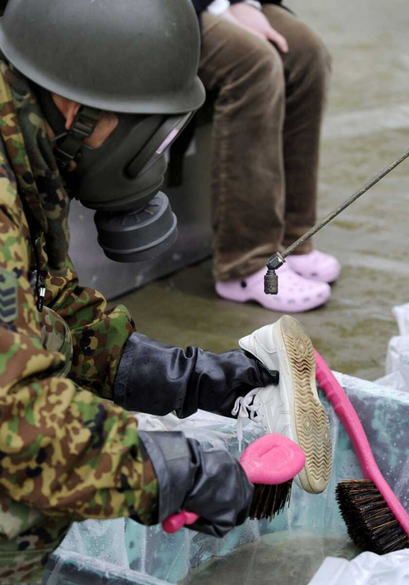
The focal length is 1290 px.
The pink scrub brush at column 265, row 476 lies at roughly 174 centimeters from the camera.
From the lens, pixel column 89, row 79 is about 165 centimeters away.
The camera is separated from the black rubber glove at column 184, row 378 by 192 centimeters.
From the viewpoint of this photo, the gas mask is 172 centimeters away.
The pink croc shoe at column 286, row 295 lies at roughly 285 centimeters from the camera.
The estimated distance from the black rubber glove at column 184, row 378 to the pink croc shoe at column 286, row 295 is 96 centimeters.
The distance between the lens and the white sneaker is 189 centimeters.
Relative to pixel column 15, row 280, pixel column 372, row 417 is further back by 50 centimeters.
